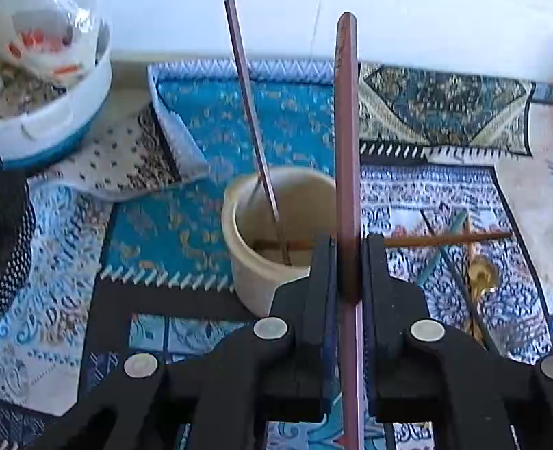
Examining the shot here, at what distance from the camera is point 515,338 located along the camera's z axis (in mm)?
328

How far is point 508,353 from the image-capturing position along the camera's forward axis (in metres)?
0.320

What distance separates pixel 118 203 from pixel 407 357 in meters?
0.355

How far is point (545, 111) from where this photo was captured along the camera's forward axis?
0.468 m

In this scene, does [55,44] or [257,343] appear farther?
[55,44]

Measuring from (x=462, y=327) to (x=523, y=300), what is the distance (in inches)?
2.90

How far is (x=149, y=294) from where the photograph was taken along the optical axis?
339mm

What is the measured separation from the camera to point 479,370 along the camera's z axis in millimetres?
68

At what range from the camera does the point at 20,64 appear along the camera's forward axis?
31.8 centimetres

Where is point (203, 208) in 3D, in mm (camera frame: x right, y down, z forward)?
(-68, -14, 390)

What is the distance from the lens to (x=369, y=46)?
42.9 centimetres

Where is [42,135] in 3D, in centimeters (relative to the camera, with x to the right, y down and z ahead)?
(-20.2, -6.3, 31.3)

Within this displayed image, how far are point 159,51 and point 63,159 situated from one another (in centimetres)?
17.3

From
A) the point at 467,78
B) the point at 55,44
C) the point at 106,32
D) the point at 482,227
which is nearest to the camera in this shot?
the point at 55,44

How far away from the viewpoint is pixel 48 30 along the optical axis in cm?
29.1

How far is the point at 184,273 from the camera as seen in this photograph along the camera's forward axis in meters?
0.352

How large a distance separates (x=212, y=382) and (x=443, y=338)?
4.5 centimetres

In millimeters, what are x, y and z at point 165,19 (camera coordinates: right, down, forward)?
(-128, -214, 409)

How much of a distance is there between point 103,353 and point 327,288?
0.892 ft

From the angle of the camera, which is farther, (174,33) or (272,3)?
(174,33)

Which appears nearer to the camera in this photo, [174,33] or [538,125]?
[174,33]

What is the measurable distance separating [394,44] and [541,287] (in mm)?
309

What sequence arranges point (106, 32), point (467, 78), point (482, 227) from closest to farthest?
1. point (106, 32)
2. point (482, 227)
3. point (467, 78)
